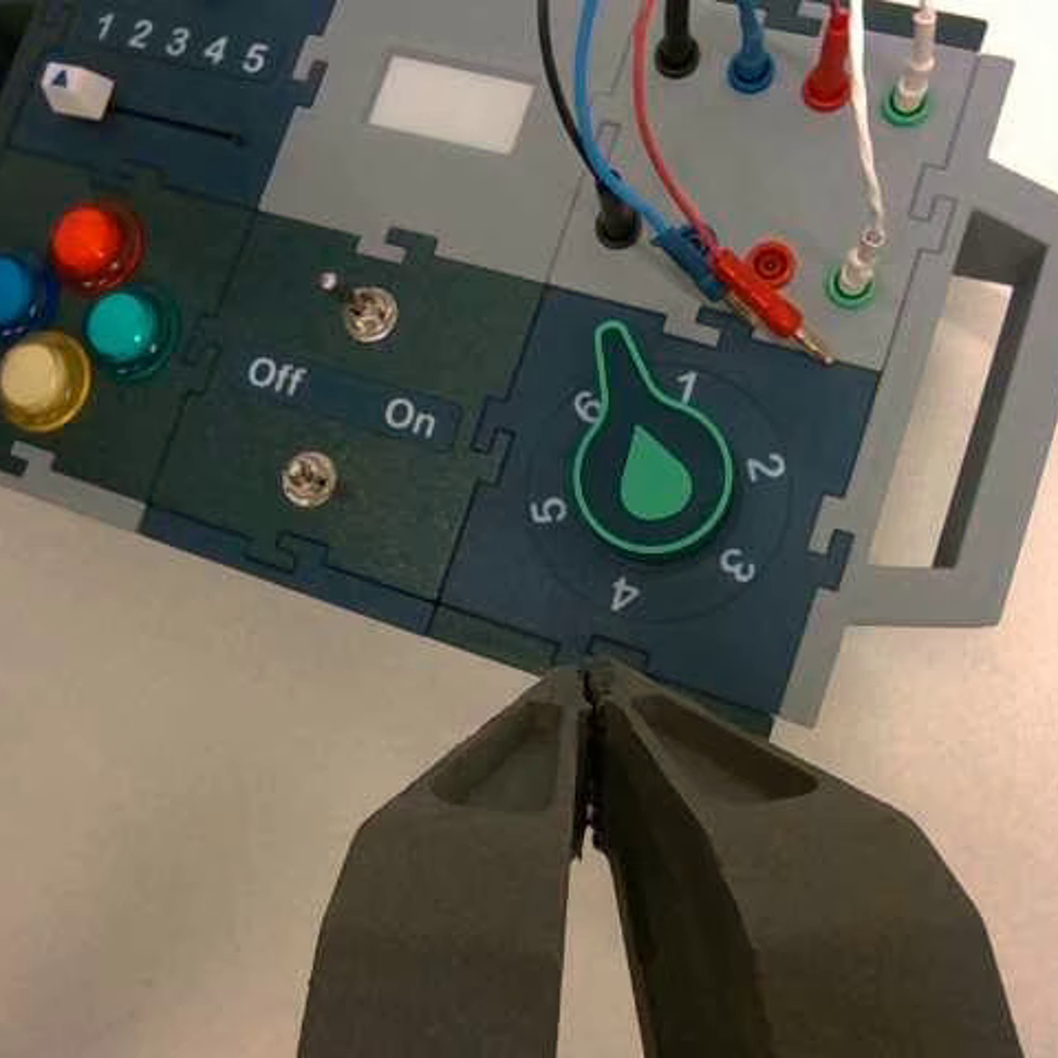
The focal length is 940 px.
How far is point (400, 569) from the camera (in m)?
0.275
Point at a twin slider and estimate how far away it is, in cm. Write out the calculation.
Location: (80, 91)
Edges: (40, 80), (109, 103)
Size in pixels = sqrt((109 - 40)**2 + (103 - 80)**2) = 73 px
Actual size ~ 2.2 cm
Depth = focal length * actual size / size in pixels = 940 * 2.2 / 73 = 28.3 cm
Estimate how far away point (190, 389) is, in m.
0.295
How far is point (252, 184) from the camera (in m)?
0.301
